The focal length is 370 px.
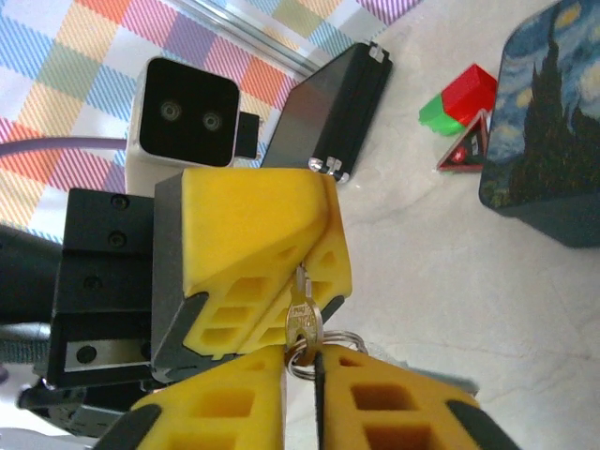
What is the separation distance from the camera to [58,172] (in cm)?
70.6

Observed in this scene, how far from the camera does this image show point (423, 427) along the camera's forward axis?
0.193 feet

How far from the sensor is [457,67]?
1.323 feet

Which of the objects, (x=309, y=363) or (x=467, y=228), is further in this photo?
(x=467, y=228)

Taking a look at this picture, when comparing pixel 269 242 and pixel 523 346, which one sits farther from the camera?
pixel 523 346

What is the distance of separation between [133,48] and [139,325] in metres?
0.79

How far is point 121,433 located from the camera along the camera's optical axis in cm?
5.7

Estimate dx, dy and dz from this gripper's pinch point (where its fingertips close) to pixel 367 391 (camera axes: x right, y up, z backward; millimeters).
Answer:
(12, 3, 22)

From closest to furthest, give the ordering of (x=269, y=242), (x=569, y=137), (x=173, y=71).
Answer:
(x=269, y=242) → (x=173, y=71) → (x=569, y=137)

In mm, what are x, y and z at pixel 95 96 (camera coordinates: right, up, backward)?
(-399, 259, -727)

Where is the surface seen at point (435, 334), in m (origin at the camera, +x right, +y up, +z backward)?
(0.113, -0.088, -0.297)

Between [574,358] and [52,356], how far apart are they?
254 millimetres

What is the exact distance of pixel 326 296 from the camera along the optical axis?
0.11 m

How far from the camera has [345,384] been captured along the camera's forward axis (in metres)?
0.07

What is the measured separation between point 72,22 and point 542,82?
82.4 centimetres

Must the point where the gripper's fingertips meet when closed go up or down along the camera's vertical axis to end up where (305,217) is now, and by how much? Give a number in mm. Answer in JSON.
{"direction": "up", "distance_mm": 37}

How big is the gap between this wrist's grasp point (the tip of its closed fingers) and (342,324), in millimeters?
339

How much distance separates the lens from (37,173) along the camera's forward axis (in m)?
0.69

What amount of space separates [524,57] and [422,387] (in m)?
0.23

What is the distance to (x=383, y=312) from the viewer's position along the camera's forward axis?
0.36 metres

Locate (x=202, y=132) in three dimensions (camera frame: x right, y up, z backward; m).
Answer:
(-0.040, 0.040, -0.159)

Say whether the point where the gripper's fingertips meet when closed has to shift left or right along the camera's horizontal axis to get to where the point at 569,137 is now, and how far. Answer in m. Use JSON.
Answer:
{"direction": "right", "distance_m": 0.130}

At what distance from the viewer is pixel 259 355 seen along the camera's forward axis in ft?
0.27

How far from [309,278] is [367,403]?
0.03 metres

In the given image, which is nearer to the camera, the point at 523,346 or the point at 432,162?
the point at 523,346

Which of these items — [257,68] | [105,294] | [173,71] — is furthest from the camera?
[257,68]

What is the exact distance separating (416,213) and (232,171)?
1.035ft
